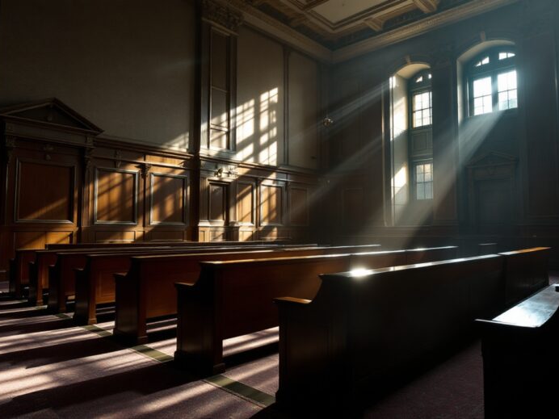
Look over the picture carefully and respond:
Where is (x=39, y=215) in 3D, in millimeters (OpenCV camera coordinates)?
(-4565, 124, 7801)

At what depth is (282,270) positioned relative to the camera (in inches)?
132

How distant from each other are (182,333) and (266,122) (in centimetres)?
966

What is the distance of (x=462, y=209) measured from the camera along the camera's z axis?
11.4 meters

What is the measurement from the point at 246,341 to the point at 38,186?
6.27 metres

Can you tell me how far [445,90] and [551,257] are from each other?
523 cm

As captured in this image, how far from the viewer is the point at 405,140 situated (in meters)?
13.3

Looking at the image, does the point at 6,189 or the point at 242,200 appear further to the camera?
the point at 242,200

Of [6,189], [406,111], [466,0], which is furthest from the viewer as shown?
[406,111]

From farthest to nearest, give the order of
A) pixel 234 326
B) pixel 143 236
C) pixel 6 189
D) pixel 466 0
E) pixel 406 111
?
pixel 406 111 → pixel 466 0 → pixel 143 236 → pixel 6 189 → pixel 234 326

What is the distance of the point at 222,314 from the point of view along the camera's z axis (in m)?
2.87

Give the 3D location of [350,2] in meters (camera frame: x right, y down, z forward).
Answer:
(1.98, -5.82, 11.59)

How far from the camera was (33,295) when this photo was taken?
514cm

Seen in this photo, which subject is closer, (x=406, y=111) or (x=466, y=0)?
(x=466, y=0)

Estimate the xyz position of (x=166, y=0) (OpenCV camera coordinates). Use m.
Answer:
(-2.70, -4.97, 9.78)

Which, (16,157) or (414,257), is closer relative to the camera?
(414,257)

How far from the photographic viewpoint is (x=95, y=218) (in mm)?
8518

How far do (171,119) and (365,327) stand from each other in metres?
8.64

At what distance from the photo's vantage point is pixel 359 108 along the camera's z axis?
44.4ft

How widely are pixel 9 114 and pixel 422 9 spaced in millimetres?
10549

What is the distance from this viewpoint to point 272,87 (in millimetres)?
12272

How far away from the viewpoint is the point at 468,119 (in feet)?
38.5

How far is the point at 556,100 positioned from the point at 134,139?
32.4ft
